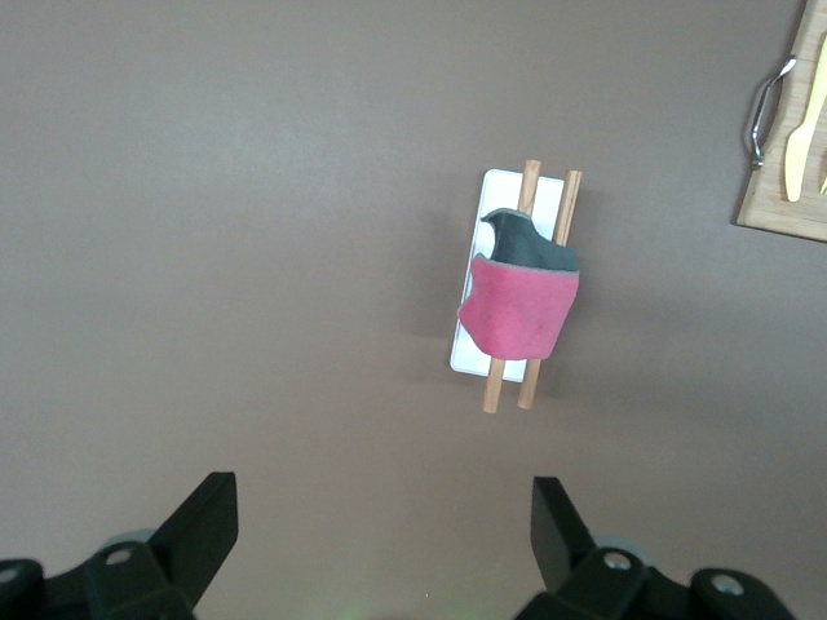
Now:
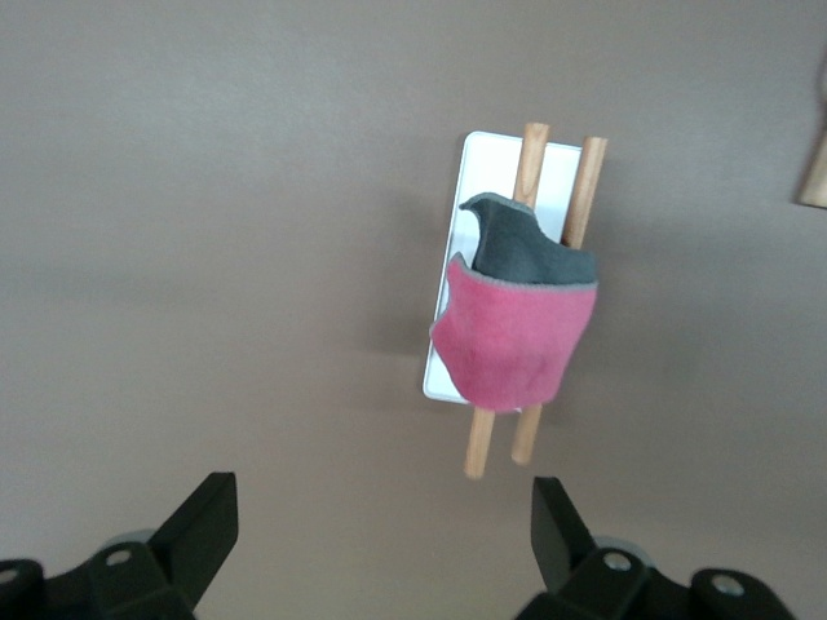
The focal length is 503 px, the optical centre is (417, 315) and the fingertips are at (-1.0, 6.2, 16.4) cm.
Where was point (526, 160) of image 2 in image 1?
[525, 184]
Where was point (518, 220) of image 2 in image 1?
[521, 223]
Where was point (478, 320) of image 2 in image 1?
[493, 293]
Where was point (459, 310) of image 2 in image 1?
[479, 289]
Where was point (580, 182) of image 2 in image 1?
[564, 201]
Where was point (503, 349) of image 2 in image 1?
[510, 312]
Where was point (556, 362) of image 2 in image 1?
[549, 327]
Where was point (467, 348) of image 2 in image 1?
[485, 314]
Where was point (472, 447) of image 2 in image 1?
[488, 389]
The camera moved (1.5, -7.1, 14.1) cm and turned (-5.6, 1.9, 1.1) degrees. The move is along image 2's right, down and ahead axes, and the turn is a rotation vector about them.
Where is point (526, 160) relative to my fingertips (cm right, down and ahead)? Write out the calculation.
In image 1: (525, 184)
Lens distortion: small
Without the rotation = (525, 184) rotated by (5.6, -1.9, -1.1) degrees = (508, 129)
Parallax in y = 129 − 160 = -31 px
Pixels from centre = 129 − 315 = -186 px
Depth = (focal length × move down − pixels from centre × move ahead) / parallax = (503 × (-7.1) − (-186) × 14.1) / (-31) = (-3571.3 − (-2622.6)) / (-31) = -948.7 / (-31) = 30.6 cm
Right of the camera = (x − centre x) × depth / focal length = (526 − 417) × 30.6 / 503 = 6.6 cm
Down from the camera = (y − centre y) × depth / focal length = (160 − 315) × 30.6 / 503 = -9.4 cm
Offset = (right, down, depth) − fingertips = (6.6, -9.4, 30.6) − (-1.0, 6.2, 16.4) = (7.6, -15.6, 14.2) cm
Would closing now pinch that exact spot? no
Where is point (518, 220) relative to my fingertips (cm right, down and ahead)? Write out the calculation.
In image 1: (521, 223)
Lens distortion: small
Without the rotation = (521, 223) rotated by (5.6, -1.9, -1.1) degrees = (504, 170)
Parallax in y = 170 − 220 = -50 px
Pixels from centre = 170 − 315 = -145 px
Depth = (focal length × move down − pixels from centre × move ahead) / parallax = (503 × (-7.1) − (-145) × 14.1) / (-50) = (-3571.3 − (-2044.5)) / (-50) = -1526.8 / (-50) = 30.5 cm
Right of the camera = (x − centre x) × depth / focal length = (518 − 417) × 30.5 / 503 = 6.1 cm
Down from the camera = (y − centre y) × depth / focal length = (220 − 315) × 30.5 / 503 = -5.8 cm
Offset = (right, down, depth) − fingertips = (6.1, -5.8, 30.5) − (-1.0, 6.2, 16.4) = (7.1, -12.0, 14.1) cm
Would closing now pinch that exact spot? no
